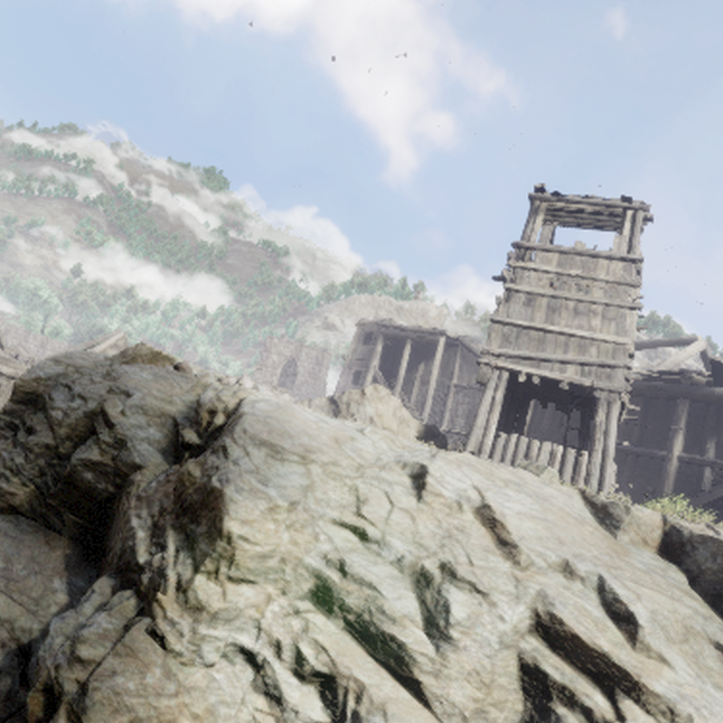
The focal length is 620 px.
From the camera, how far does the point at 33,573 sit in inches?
447

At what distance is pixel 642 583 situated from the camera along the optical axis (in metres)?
9.59

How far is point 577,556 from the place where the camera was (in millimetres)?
9405

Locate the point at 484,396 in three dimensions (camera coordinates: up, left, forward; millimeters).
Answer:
(-891, -3332, 17640)

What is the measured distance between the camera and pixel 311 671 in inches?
320

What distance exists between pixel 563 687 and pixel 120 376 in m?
10.7

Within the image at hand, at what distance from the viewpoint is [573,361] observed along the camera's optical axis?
17041 mm

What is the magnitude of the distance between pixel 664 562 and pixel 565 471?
571 centimetres

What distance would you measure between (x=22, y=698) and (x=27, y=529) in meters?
4.10

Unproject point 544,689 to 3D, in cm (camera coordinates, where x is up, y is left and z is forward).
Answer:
(-406, -224, 846)

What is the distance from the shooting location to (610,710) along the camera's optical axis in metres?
8.17

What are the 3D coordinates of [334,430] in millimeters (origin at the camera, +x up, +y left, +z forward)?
(-1199, 526, 11165)

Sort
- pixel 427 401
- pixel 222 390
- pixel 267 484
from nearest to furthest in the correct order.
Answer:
pixel 267 484 < pixel 222 390 < pixel 427 401

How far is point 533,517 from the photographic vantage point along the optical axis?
9.97m

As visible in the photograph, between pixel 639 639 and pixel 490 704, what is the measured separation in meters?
2.04

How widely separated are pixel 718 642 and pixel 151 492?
28.3ft

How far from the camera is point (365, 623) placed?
8.45 metres

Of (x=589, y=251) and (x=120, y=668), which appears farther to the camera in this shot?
(x=589, y=251)

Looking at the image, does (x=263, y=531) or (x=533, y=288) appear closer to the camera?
(x=263, y=531)

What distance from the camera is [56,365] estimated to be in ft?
48.8

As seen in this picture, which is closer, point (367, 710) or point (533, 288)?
point (367, 710)

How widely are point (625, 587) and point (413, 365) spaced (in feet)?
107

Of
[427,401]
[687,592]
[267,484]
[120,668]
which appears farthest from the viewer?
[427,401]
